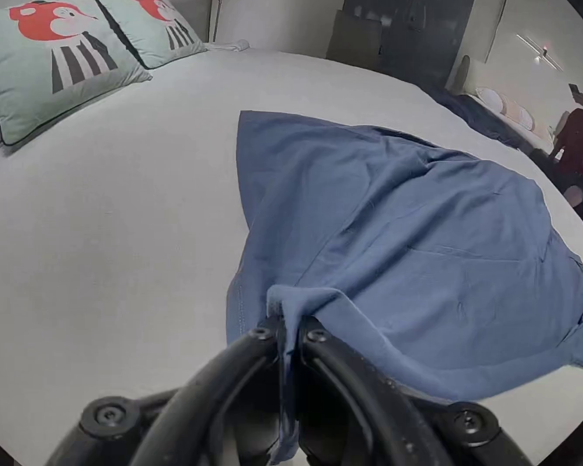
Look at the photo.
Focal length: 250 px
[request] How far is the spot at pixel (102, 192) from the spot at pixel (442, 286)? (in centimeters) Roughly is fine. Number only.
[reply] 35
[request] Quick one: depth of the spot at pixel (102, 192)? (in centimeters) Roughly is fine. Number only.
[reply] 22
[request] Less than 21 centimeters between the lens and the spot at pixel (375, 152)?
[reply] no
